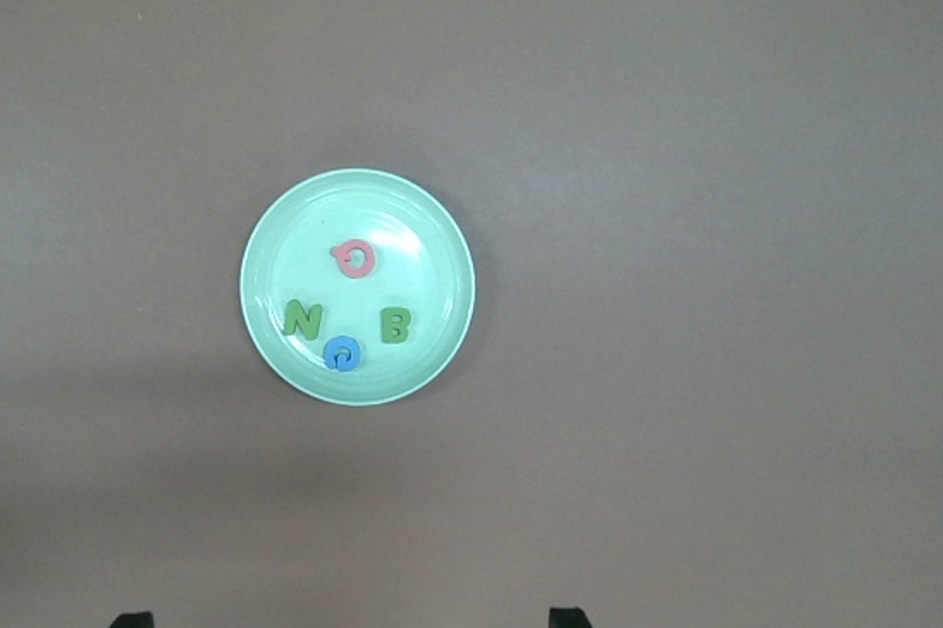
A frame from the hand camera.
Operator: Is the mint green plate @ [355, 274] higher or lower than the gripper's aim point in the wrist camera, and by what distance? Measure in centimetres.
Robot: up: 10.2
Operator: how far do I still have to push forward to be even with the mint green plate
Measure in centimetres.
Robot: 43.2
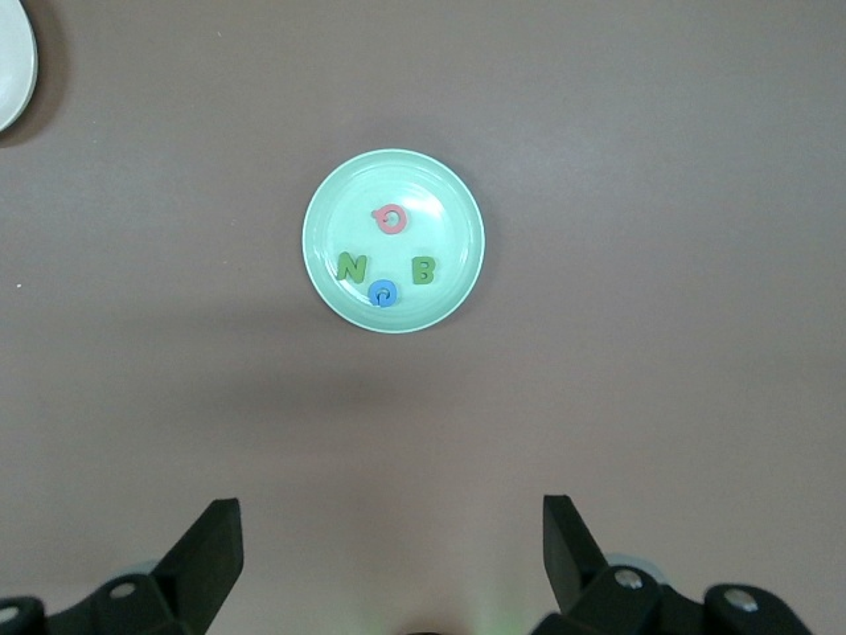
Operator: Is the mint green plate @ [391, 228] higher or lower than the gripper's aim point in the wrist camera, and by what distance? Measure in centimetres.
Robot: up: 11.4
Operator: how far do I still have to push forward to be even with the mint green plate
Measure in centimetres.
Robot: 42.6
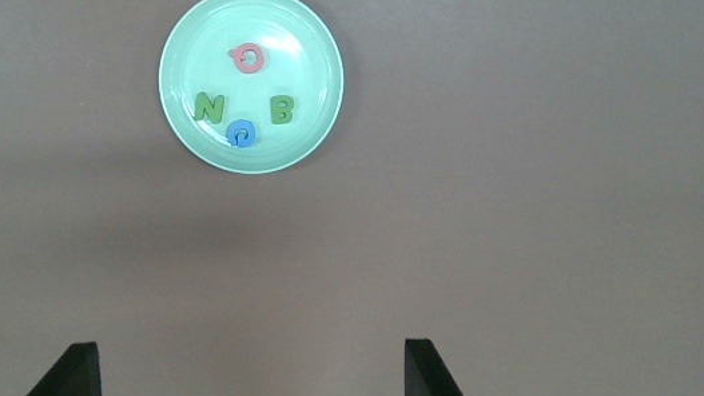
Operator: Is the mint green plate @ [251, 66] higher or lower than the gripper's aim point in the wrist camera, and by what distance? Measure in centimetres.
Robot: up: 11.6
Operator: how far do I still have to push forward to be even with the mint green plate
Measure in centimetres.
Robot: 42.4
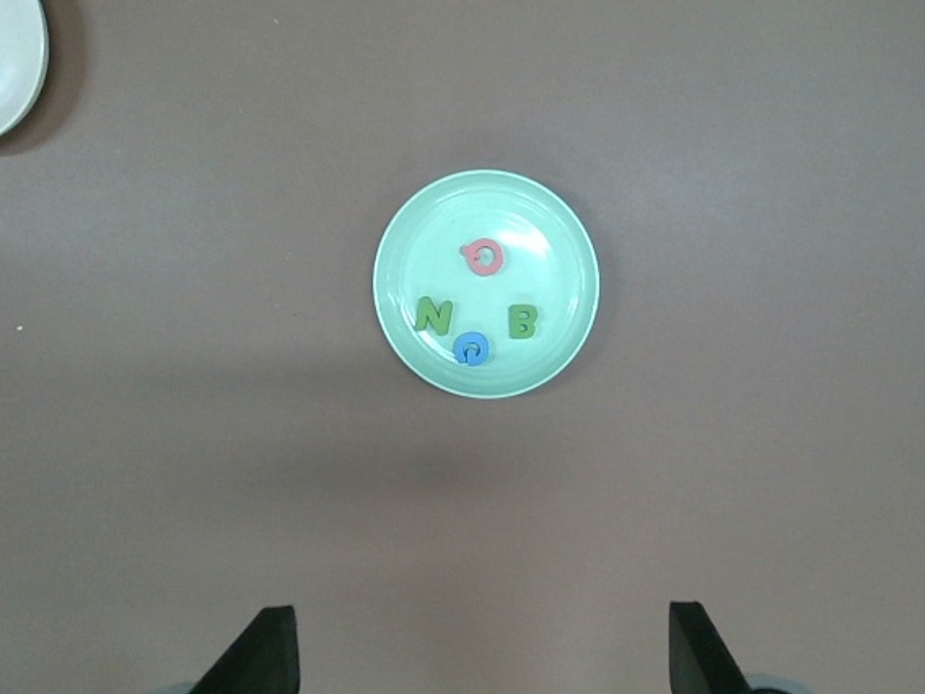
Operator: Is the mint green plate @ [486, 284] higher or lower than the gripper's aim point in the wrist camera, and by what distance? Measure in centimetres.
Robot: up: 10.3
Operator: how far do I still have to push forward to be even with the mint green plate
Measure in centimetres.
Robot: 42.4
